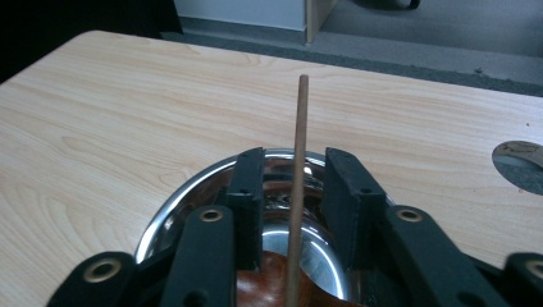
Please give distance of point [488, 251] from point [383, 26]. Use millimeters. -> 1567
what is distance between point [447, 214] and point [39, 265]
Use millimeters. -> 280
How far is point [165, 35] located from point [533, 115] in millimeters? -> 1678
